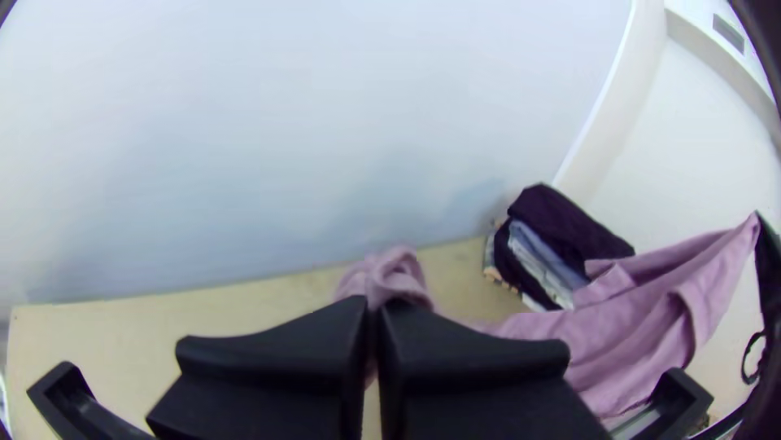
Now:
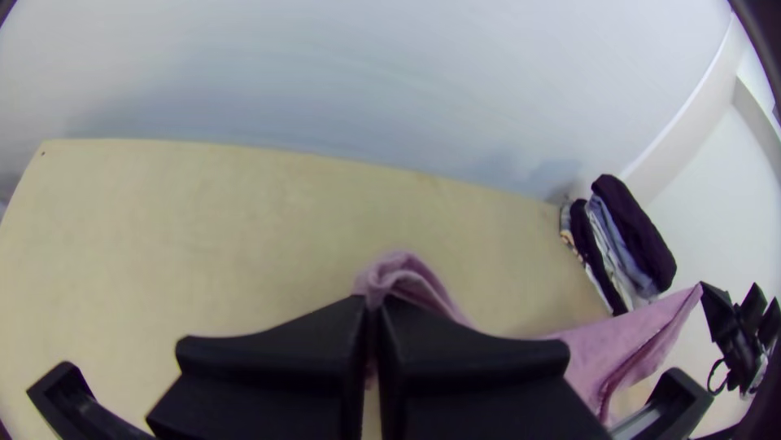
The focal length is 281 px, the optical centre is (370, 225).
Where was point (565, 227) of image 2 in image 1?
[489, 263]
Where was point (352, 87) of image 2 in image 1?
[212, 216]
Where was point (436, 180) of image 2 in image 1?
[315, 276]
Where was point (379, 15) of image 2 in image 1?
[200, 150]
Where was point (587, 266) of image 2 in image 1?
[524, 295]
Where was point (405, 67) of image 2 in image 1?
[248, 182]
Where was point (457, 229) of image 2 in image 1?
hidden
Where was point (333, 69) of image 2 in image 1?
[188, 208]
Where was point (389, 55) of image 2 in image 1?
[227, 178]
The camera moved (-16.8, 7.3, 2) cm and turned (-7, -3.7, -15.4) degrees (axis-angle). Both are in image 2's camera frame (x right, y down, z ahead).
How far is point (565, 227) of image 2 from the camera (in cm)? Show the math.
Match in image 1: (489, 263)
Lens distortion: too large to triangulate
Depth by eye ≈ 49.4 cm
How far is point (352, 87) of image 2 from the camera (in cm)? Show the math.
Match in image 1: (212, 216)
Lens distortion: too large to triangulate
Depth by eye ≈ 35.4 cm
